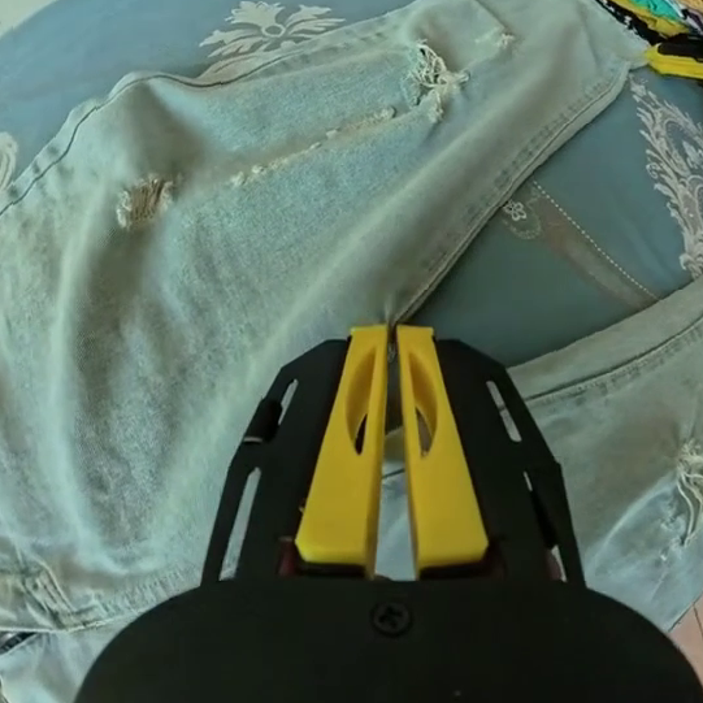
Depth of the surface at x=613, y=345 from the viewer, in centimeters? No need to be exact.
36 centimeters from the camera.
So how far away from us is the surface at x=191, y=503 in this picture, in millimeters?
Close to 286 millimeters.
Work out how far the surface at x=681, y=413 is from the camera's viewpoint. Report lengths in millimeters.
I'd estimate 352 millimeters.
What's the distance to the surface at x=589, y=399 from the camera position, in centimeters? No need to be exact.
Around 34 centimeters.
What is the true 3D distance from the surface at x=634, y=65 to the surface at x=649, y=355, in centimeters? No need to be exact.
About 68 centimeters apart.
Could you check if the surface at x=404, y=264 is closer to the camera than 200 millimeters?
no
